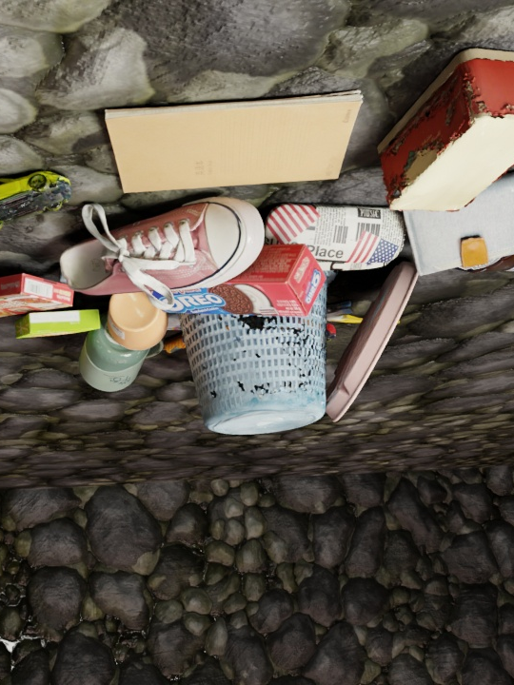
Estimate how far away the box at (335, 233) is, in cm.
95.7
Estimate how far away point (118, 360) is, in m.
1.137
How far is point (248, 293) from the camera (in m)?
0.916
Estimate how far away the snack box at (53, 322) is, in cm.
111.4
